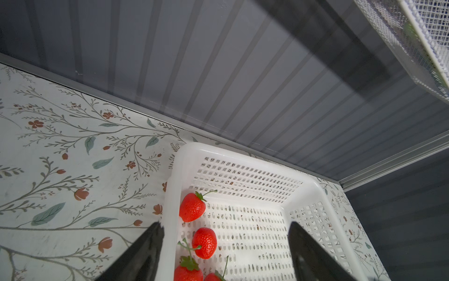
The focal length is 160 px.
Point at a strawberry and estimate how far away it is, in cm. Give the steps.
Location: (192, 208)
Opposite edges: (185, 196), (205, 208)
Span in the image = sqrt((205 - 185)**2 + (208 - 196)**2) = 23 px
True span ~ 3.9 cm
Distance = focal length * true span / span in the image = 160 * 3.9 / 23 = 27.1 cm
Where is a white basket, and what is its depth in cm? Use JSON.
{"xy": [267, 195], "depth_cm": 34.9}
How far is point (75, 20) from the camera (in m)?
0.261
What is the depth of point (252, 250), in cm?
30.3
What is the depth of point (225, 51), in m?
0.307
